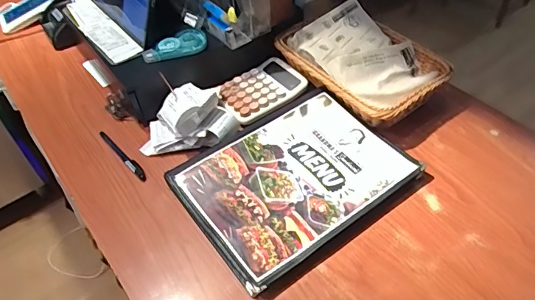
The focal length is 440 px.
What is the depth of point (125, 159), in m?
0.722
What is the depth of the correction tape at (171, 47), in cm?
76.6
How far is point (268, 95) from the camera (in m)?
0.781
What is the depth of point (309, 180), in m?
0.651
